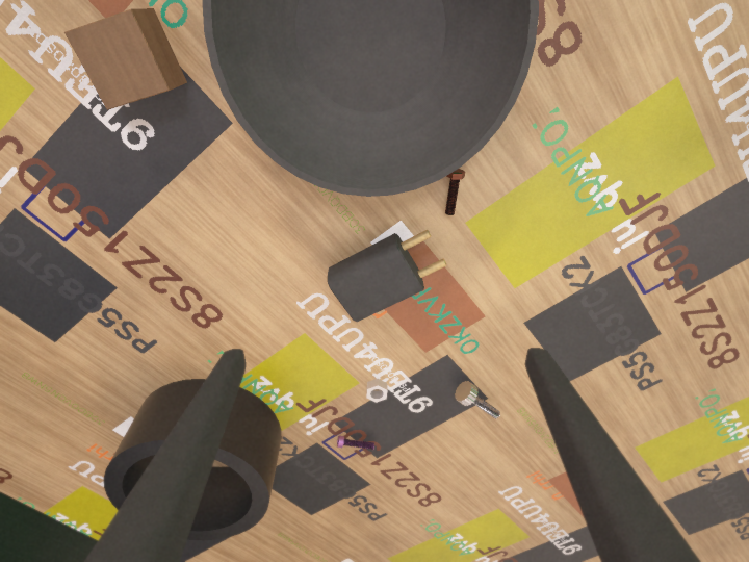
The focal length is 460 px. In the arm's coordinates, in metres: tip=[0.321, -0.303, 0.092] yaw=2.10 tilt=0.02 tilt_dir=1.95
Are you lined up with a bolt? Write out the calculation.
Bolt: at (454, 190)
Going straight down, the gripper lands at: (376, 194)
Offset right in the image ≈ 0.038 m
Offset up in the image ≈ 0.003 m
Image right, in the arm's axes = (cos(yaw), sin(yaw)) = (cos(2.10), sin(2.10)) = (-0.505, 0.863)
Image up, in the arm's axes = (-sin(yaw), cos(yaw)) = (-0.863, -0.505)
Move = offset right × image right + offset up × image up = 0.038 × (-0.505, 0.863) + 0.003 × (-0.863, -0.505) = (-0.022, 0.031) m
New position = tip + move = (0.321, -0.303) + (-0.022, 0.031) = (0.299, -0.272) m
Distance to move = √((-0.022)² + 0.031²) = 0.038 m
Lined up (within 0.02 m)? 0.038 ≥ 0.02, so no
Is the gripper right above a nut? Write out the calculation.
Nut: at (377, 394)
Going straight down, the gripper lands at: (376, 194)
Offset right in the image ≈ 0.000 m
Offset up in the image ≈ -0.134 m
Image right, in the arm's axes = (cos(yaw), sin(yaw)) = (cos(2.10), sin(2.10)) = (-0.505, 0.863)
Image up, in the arm's axes = (-sin(yaw), cos(yaw)) = (-0.863, -0.505)
Move = offset right × image right + offset up × image up = 0.000 × (-0.505, 0.863) + (-0.134) × (-0.863, -0.505) = (0.116, 0.068) m
New position = tip + move = (0.321, -0.303) + (0.116, 0.068) = (0.437, -0.235) m
Distance to move = √(0.116² + 0.068²) = 0.134 m
Lined up (within 0.02 m)? 0.134 ≥ 0.02, so no
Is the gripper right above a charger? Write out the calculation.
Charger: at (379, 276)
Going straight down, the gripper lands at: (376, 194)
Offset right in the image ≈ 0.001 m
Offset up in the image ≈ -0.035 m
Image right, in the arm's axes = (cos(yaw), sin(yaw)) = (cos(2.10), sin(2.10)) = (-0.505, 0.863)
Image up, in the arm's axes = (-sin(yaw), cos(yaw)) = (-0.863, -0.505)
Move = offset right × image right + offset up × image up = 0.001 × (-0.505, 0.863) + (-0.035) × (-0.863, -0.505) = (0.030, 0.019) m
New position = tip + move = (0.321, -0.303) + (0.030, 0.019) = (0.351, -0.284) m
Distance to move = √(0.030² + 0.019²) = 0.036 m
Lined up (within 0.02 m)? 0.036 ≥ 0.02, so no
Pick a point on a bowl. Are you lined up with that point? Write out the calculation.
Bowl: at (370, 83)
Going straight down, the gripper lands at: (376, 194)
Offset right in the image ≈ -0.002 m
Offset up in the image ≈ 0.052 m
Image right, in the arm's axes = (cos(yaw), sin(yaw)) = (cos(2.10), sin(2.10)) = (-0.505, 0.863)
Image up, in the arm's axes = (-sin(yaw), cos(yaw)) = (-0.863, -0.505)
Move = offset right × image right + offset up × image up = -0.002 × (-0.505, 0.863) + 0.052 × (-0.863, -0.505) = (-0.044, -0.028) m
New position = tip + move = (0.321, -0.303) + (-0.044, -0.028) = (0.277, -0.331) m
Distance to move = √((-0.044)² + (-0.028)²) = 0.052 m
Lined up (within 0.02 m)? 0.052 ≥ 0.02, so no
